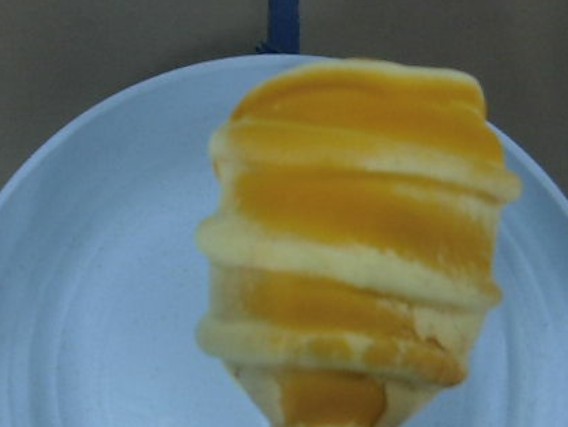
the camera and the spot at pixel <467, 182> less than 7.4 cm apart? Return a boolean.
False

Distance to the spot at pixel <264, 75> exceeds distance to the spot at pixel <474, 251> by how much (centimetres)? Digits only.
5.2

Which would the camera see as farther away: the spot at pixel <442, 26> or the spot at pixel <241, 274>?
spot at pixel <442, 26>

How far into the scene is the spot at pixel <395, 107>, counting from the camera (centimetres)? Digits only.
12.9

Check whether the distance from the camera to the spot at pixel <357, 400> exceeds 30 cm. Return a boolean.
False

